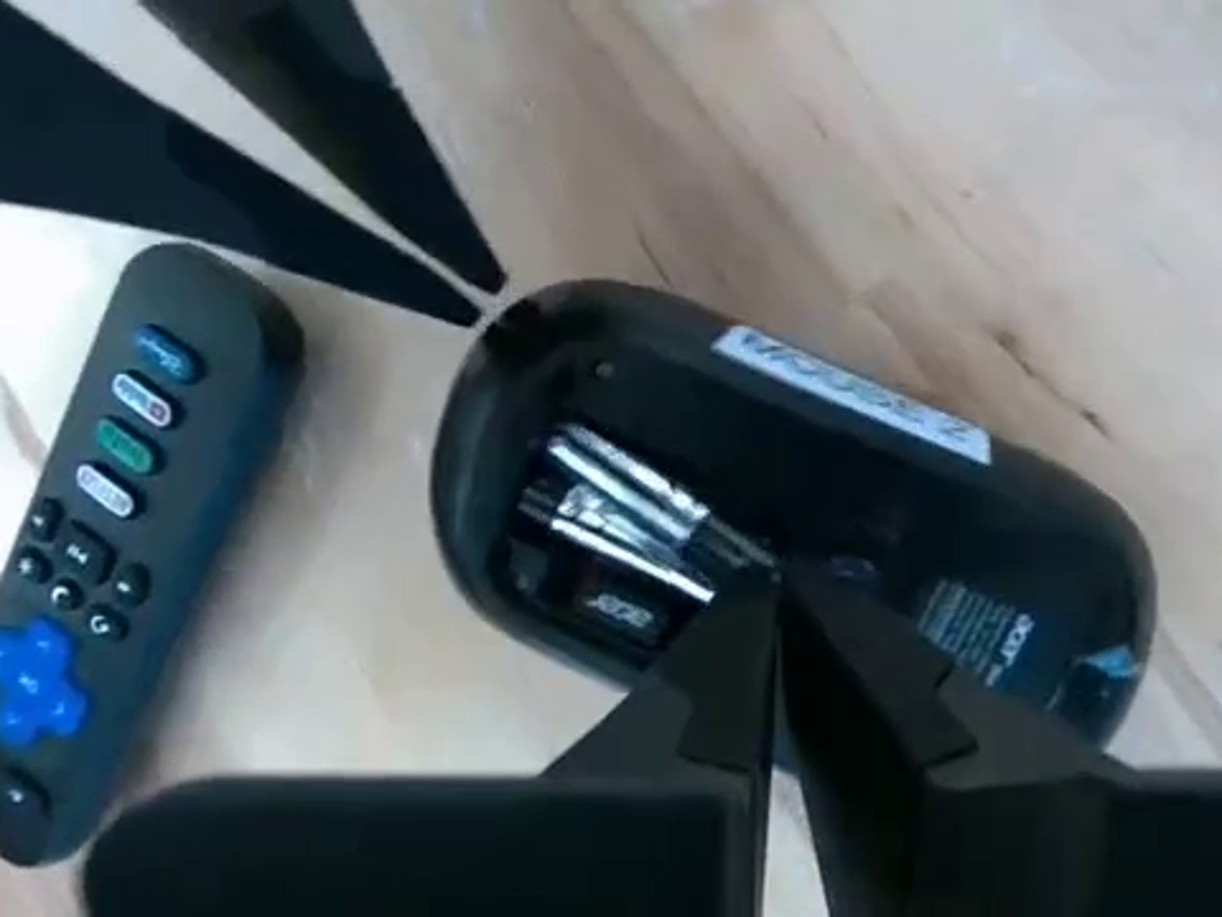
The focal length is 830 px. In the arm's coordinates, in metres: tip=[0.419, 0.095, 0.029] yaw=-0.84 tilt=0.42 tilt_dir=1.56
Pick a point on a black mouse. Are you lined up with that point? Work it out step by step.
Black mouse: pixel (915, 548)
Spot straight below the gripper: (831, 549)
Gap right in the picture ≈ 0.016 m
Gap up in the picture ≈ 0.006 m
Picture right, in the arm's axes = (cos(yaw), sin(yaw)) = (cos(-0.84), sin(-0.84)) = (0.667, -0.745)
Picture up, in the arm's axes = (-sin(yaw), cos(yaw)) = (0.745, 0.667)
Move = gap right * picture right + gap up * picture up = 0.016 * (0.667, -0.745) + 0.006 * (0.745, 0.667) = (0.015, -0.008) m
Goal = tip + move = (0.419, 0.095) + (0.015, -0.008) = (0.434, 0.087) m
Distance to move = sqrt(0.015^2 + (-0.008)^2) = 0.017 m
Lined up (within 0.02 m)? 0.017 < 0.02, so yes
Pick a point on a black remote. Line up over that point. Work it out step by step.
Black remote: pixel (75, 587)
Spot straight below the gripper: (831, 549)
Gap right in the picture ≈ -0.146 m
Gap up in the picture ≈ -0.012 m
Picture right, in the arm's axes = (cos(yaw), sin(yaw)) = (cos(-0.84), sin(-0.84)) = (0.667, -0.745)
Picture up, in the arm's axes = (-sin(yaw), cos(yaw)) = (0.745, 0.667)
Move = gap right * picture right + gap up * picture up = -0.146 * (0.667, -0.745) + (-0.012) * (0.745, 0.667) = (-0.106, 0.101) m
Goal = tip + move = (0.419, 0.095) + (-0.106, 0.101) = (0.313, 0.196) m
Distance to move = sqrt((-0.106)^2 + 0.101^2) = 0.146 m
Lined up before moving (within 0.02 m)? 0.146 >= 0.02, so no
